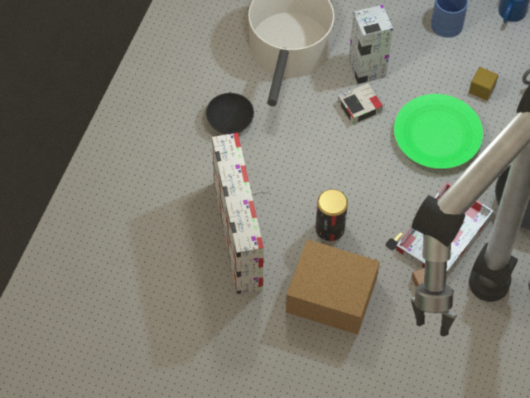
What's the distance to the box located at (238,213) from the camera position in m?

3.04

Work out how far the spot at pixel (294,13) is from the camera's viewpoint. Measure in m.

3.54

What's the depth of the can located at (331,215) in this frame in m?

3.12

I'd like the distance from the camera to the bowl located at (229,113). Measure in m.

3.39

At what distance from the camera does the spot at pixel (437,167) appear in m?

3.30

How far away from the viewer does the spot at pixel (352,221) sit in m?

3.25

